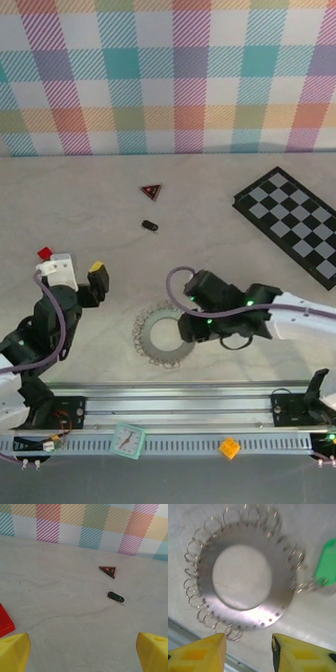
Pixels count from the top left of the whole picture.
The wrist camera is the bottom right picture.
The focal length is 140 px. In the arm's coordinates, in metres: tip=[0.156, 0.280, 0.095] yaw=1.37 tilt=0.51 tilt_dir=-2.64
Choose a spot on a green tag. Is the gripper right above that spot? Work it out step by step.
Green tag: at (331, 561)
Going straight down, the gripper lands at: (271, 611)
Gap right in the image ~ 0.063 m
Gap up in the image ~ 0.058 m
Image right, in the arm's axes = (cos(yaw), sin(yaw)) = (cos(1.37), sin(1.37)) = (0.199, 0.980)
Image up, in the arm's axes = (-sin(yaw), cos(yaw)) = (-0.980, 0.199)
Move = gap right * image right + gap up * image up = 0.063 * (0.199, 0.980) + 0.058 * (-0.980, 0.199) = (-0.044, 0.073) m
Target = tip + move = (0.156, 0.280) + (-0.044, 0.073) = (0.112, 0.353) m
Length of the move = sqrt((-0.044)**2 + 0.073**2) = 0.085 m
Lined up (within 0.02 m)? 0.085 >= 0.02, so no
